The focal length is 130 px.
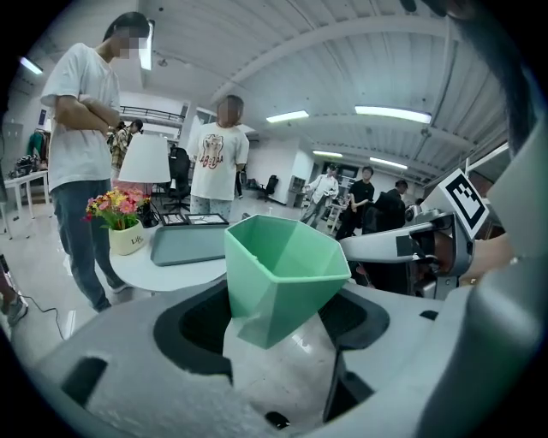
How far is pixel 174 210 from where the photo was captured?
6.714 ft

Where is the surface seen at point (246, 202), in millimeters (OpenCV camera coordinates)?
(-906, -539, 4160)

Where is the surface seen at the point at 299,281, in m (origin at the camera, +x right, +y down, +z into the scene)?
(0.009, 0.022, 0.041)

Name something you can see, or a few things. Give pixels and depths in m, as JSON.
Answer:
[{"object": "green cup", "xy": [287, 265], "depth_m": 0.100}]

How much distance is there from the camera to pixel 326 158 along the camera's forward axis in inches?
198.61

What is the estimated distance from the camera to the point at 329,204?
2.67 metres

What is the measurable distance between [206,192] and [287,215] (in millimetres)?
3119

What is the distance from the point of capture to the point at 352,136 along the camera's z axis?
3029 millimetres

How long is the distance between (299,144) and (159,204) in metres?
4.62

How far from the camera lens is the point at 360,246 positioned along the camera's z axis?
0.386ft

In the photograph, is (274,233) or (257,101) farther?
(257,101)

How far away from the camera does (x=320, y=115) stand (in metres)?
2.55

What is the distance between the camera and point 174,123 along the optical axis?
225.9 centimetres

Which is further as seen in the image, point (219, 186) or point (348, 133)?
point (348, 133)

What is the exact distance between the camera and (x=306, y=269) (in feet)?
0.30

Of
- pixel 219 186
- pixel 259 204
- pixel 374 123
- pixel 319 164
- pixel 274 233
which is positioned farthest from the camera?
pixel 319 164

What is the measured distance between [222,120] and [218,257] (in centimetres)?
95.9

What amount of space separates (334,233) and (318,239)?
3424 mm
